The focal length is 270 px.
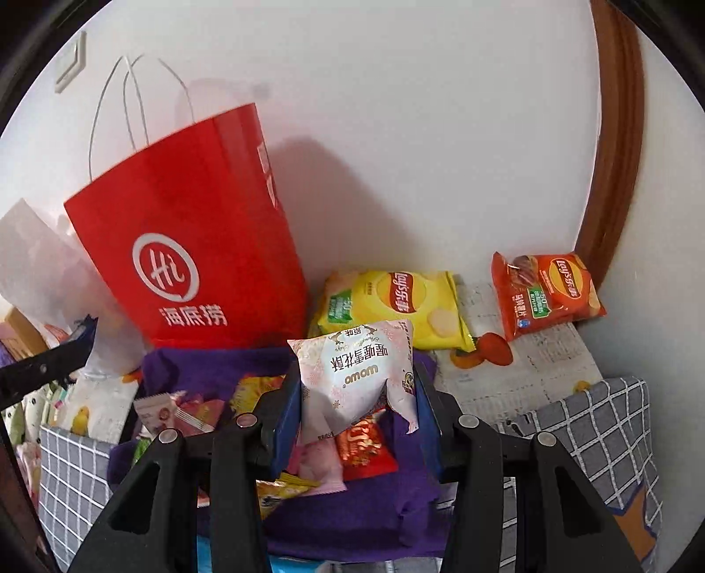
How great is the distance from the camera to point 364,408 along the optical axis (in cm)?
9.9

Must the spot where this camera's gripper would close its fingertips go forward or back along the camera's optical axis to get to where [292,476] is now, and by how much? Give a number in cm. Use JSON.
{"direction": "forward", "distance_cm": 4.2}

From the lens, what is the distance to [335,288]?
32.6 centimetres

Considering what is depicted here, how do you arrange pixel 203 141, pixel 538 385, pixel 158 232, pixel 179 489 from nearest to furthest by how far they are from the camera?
pixel 179 489 → pixel 203 141 → pixel 158 232 → pixel 538 385

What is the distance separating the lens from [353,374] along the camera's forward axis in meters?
0.100

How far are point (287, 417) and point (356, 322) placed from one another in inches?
8.44

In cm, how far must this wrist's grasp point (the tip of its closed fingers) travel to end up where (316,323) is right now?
17.9

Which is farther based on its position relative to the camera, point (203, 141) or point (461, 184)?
point (461, 184)

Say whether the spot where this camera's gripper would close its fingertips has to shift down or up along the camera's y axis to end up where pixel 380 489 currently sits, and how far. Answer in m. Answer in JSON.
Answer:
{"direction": "down", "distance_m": 0.126}

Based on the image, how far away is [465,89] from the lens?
8.63 inches

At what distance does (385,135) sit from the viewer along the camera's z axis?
260mm

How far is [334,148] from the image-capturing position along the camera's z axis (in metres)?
0.268

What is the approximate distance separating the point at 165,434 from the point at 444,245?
36.2 centimetres

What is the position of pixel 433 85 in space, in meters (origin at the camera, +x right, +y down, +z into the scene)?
(0.082, -0.233, 0.219)

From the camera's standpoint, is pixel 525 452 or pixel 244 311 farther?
pixel 244 311

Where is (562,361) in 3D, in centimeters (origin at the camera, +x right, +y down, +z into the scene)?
(26.1, 7.9, 27.0)

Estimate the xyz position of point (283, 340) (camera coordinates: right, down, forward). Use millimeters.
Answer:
(-80, 44, 283)

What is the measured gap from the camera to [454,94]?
0.737ft

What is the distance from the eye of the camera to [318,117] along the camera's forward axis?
0.797 ft

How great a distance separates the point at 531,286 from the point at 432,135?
0.227m

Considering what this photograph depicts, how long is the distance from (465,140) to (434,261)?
0.561ft

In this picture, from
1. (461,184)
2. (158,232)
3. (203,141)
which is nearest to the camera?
(203,141)

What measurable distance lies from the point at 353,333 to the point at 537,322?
0.297m

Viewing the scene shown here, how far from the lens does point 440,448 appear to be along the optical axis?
69 millimetres

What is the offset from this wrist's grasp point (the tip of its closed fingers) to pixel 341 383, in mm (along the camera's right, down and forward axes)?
(-7, -5, -30)

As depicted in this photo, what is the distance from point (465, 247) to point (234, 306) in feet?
0.998

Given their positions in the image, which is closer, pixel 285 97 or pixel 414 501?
pixel 414 501
